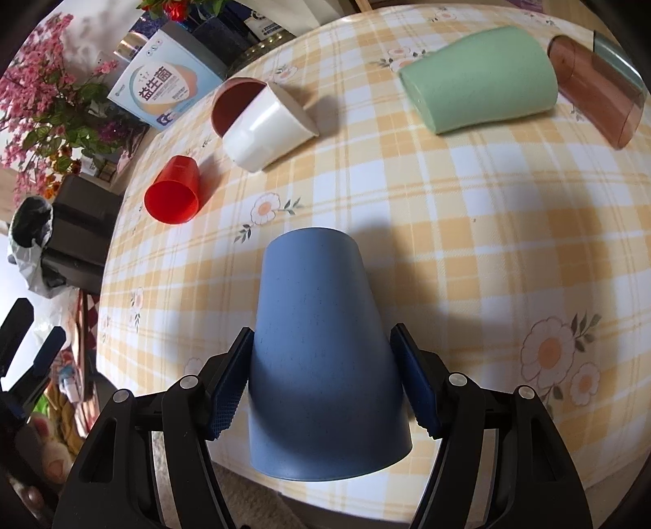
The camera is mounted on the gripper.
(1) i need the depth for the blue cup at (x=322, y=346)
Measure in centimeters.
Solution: 8.1 cm
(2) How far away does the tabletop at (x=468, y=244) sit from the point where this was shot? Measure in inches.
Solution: 5.0 in
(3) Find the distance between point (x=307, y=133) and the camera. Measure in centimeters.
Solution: 17.7 cm
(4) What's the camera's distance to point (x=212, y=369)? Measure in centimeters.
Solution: 7.8 cm
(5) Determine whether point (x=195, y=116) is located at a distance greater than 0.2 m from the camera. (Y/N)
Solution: Y
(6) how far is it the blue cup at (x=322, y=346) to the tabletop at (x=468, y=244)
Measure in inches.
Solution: 4.1 in
